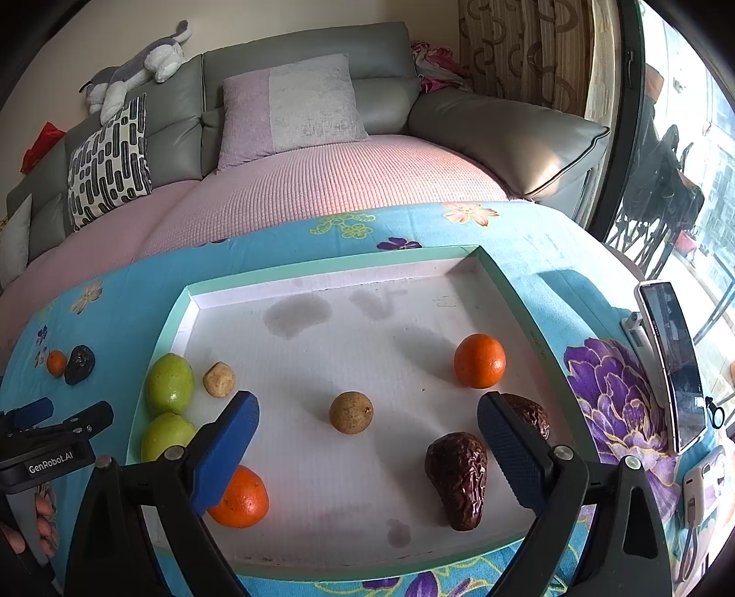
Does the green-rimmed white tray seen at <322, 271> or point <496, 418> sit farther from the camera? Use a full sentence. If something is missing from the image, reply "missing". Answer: Of the green-rimmed white tray seen at <322, 271> and point <496, 418>, the one with the larger depth is the green-rimmed white tray seen at <322, 271>.
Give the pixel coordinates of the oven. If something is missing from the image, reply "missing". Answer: missing
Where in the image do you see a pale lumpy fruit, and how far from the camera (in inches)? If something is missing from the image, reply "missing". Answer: <219, 379>, 6.8 inches
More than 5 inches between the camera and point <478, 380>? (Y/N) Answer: Y
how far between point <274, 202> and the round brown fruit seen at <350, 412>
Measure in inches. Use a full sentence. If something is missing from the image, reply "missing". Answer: Measured in 3D, the distance from point <274, 202> to the round brown fruit seen at <350, 412> is 14.7 inches.
